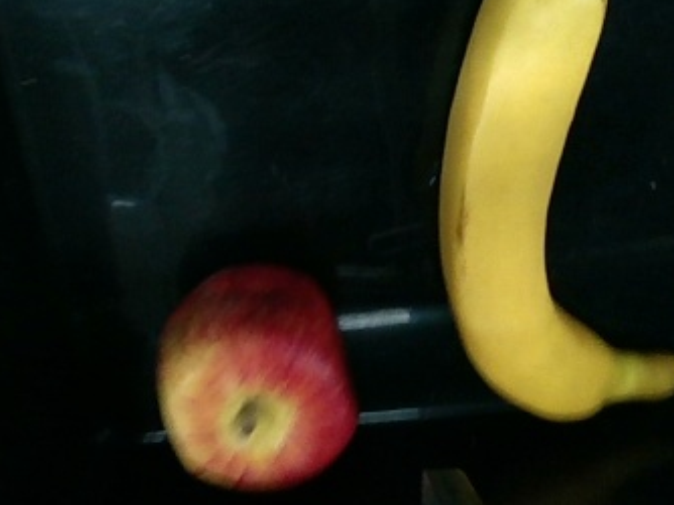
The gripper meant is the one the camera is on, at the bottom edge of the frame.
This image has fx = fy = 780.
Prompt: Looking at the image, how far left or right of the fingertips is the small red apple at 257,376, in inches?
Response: right by 0.5 in

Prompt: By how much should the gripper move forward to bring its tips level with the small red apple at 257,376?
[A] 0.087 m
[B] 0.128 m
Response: [A]

